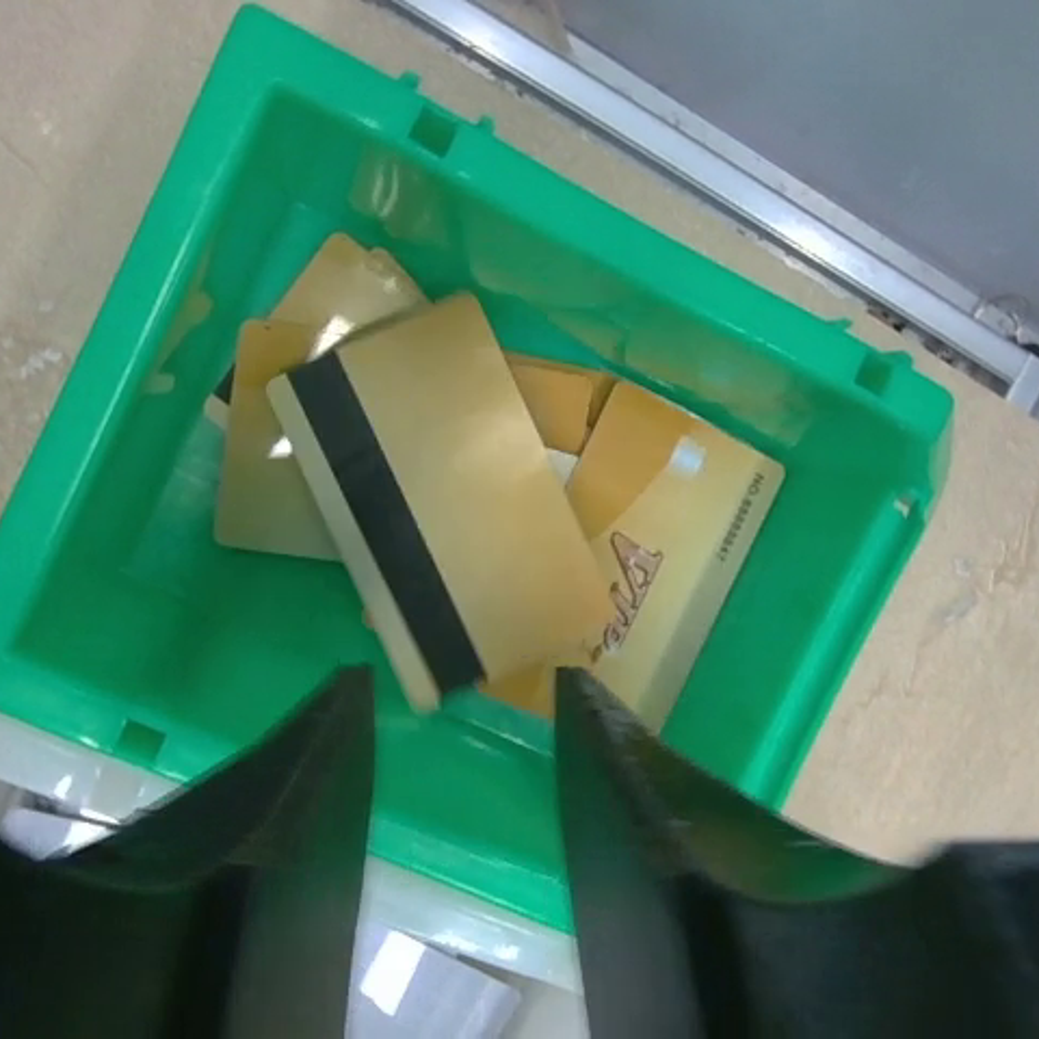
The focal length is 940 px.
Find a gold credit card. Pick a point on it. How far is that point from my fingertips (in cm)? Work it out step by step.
Where the fingertips would meet: pixel (466, 699), depth ≈ 14.8 cm
Gold credit card: pixel (401, 410), depth ≈ 21.4 cm
Ahead = object depth - fingertip depth = 21.4 - 14.8 = 6.6 cm
Right of the fingertips ≈ -1.6 cm
Down from the fingertips ≈ -5.4 cm
Distance = sqrt(ahead^2 + right^2 + down^2) = sqrt(6.6^2 + (-1.6)^2 + (-5.4)^2) = 8.7 cm
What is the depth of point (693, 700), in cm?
24.1
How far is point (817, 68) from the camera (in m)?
0.22
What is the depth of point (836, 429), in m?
0.19
